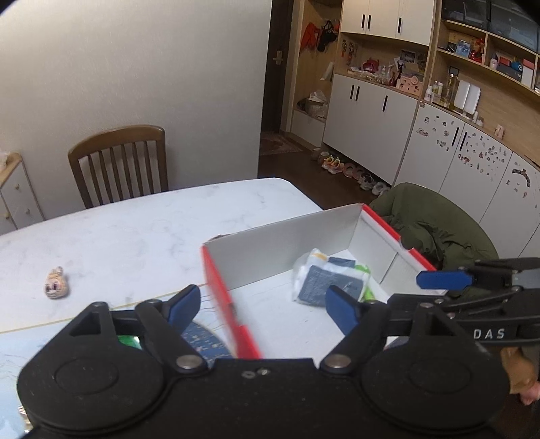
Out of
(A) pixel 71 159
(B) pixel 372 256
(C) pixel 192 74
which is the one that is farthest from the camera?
(C) pixel 192 74

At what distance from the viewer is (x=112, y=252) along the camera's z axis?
0.418 meters

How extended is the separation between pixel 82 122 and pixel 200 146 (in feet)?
2.073

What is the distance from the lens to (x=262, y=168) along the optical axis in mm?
2393

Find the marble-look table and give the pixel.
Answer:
[135, 233]

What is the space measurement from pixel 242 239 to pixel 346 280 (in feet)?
0.538

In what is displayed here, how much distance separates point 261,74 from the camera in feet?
3.701

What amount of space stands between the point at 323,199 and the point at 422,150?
0.926m

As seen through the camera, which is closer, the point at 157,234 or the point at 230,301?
the point at 230,301

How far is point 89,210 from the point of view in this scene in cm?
50.3

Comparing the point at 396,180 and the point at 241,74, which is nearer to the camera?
the point at 241,74

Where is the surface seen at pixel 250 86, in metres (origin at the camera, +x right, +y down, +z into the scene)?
(-0.078, -0.743, 1.150)

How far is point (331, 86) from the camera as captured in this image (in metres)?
2.308

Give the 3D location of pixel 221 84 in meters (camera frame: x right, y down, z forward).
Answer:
(-0.216, -0.715, 1.074)

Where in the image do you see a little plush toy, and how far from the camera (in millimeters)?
(56, 287), 308 millimeters

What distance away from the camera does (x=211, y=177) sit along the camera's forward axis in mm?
1382

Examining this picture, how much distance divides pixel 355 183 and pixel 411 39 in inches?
59.00

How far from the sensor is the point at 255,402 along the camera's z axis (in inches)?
1.83

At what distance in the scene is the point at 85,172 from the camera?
2.979ft
